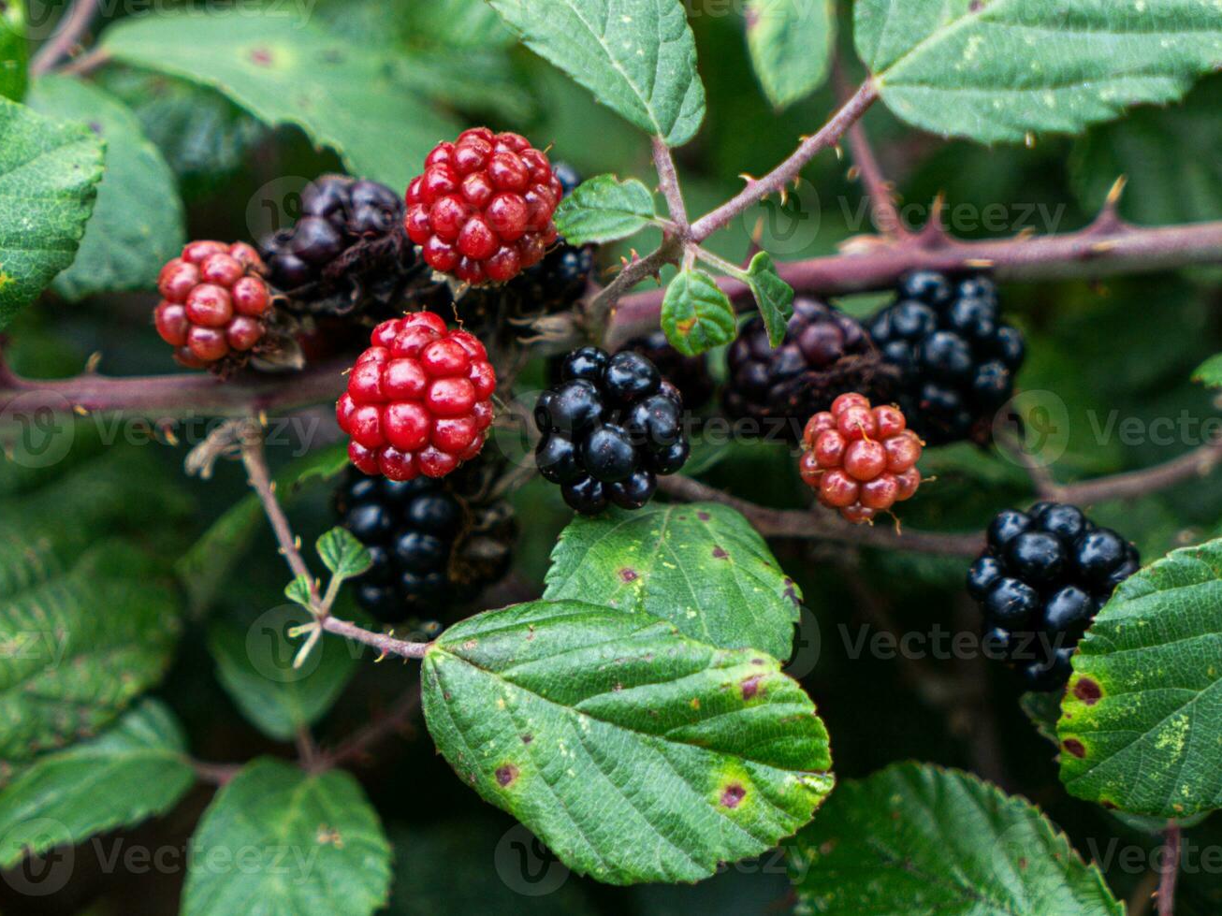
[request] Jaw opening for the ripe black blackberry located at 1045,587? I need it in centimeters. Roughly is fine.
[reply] 2
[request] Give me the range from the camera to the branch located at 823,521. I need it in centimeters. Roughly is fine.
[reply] 16
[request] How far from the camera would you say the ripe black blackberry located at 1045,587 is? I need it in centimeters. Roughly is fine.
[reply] 14
